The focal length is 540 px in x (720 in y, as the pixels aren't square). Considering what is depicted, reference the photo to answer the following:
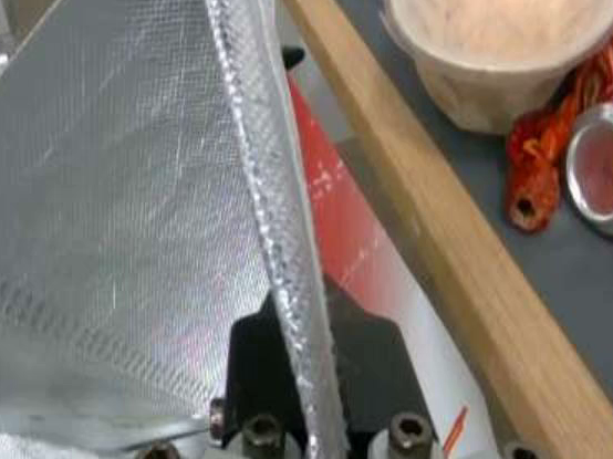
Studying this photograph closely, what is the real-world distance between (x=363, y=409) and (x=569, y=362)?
0.686ft

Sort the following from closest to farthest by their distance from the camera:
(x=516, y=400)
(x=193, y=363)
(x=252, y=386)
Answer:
(x=252, y=386) < (x=193, y=363) < (x=516, y=400)

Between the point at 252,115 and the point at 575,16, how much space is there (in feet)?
1.19

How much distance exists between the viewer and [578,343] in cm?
27.9

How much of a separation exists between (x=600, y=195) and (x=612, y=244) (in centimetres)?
2.3

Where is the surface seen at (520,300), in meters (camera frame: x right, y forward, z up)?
(0.115, 0.298, -0.029)

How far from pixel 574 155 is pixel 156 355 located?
26.3 centimetres

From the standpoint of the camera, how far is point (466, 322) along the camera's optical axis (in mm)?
301

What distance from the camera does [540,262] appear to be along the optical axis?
315 mm

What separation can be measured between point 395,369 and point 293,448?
0.090 feet

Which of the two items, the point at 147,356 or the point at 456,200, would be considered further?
the point at 456,200

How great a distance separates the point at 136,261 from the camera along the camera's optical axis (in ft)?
0.56

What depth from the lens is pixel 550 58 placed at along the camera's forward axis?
1.035 feet

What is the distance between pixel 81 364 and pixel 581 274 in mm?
264

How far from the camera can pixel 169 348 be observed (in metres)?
0.19

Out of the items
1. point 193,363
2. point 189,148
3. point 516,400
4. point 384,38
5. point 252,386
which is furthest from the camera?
point 384,38

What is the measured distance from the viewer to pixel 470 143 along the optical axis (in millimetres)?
386

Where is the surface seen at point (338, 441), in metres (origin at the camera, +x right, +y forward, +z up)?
(0.006, 0.097, -0.029)

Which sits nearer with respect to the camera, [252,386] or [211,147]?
[252,386]

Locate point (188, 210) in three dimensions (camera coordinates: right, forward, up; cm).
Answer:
(-3.7, 16.6, 0.4)

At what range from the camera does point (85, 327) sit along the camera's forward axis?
17.4cm

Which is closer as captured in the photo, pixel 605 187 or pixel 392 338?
pixel 392 338

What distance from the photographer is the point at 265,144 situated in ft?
0.34
